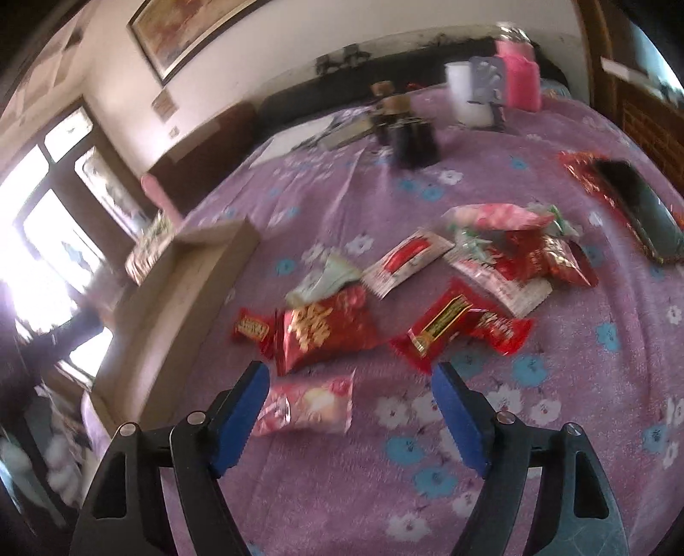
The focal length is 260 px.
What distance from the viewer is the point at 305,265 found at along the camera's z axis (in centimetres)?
24.7

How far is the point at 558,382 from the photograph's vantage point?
0.11m

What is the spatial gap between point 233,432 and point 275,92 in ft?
6.60

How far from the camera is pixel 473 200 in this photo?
0.22 metres

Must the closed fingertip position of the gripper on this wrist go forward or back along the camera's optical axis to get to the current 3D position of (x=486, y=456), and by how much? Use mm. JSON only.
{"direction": "back", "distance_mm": 70}

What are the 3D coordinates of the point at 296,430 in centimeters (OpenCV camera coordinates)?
(-3.4, 8.9, 15.4)

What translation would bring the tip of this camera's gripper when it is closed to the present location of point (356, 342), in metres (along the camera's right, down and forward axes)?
(0.004, -0.005, 0.041)

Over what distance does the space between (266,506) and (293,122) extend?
1.72 metres

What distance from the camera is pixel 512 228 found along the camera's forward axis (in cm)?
15.1

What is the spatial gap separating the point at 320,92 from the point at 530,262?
157.0cm

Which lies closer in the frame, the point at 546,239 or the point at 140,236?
the point at 546,239

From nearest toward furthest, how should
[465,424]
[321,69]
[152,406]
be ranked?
[465,424] < [152,406] < [321,69]

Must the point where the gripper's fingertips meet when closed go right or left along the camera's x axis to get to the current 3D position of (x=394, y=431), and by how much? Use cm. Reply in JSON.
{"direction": "right", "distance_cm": 2.5}

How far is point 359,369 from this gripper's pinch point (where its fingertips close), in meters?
0.04

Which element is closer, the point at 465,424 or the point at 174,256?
the point at 465,424

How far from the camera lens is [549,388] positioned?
11.2 centimetres

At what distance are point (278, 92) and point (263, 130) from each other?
28.8 cm

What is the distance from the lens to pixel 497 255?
0.533 ft

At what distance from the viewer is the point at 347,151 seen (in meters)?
0.39

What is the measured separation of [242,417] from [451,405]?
3.02 inches

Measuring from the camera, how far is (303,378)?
176mm

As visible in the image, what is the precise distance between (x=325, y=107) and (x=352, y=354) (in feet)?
5.01

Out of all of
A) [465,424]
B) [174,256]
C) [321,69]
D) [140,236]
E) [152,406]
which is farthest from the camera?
[140,236]

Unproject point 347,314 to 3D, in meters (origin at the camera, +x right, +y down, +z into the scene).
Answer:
(-0.001, 0.014, 0.181)

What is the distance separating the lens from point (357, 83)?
1.09m

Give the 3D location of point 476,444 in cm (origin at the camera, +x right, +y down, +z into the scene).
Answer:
(4.0, 4.7, 6.6)

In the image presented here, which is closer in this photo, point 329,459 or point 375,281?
point 329,459
